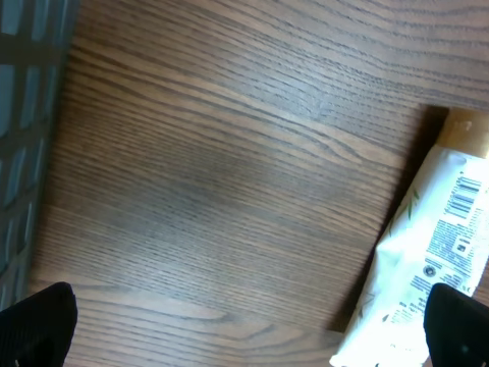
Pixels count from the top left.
Left or right of the claw is the tube? Answer: Right
Estimate how much forward motion is left before the fingertips draw level with the tube. [cm] Answer: 12.3 cm
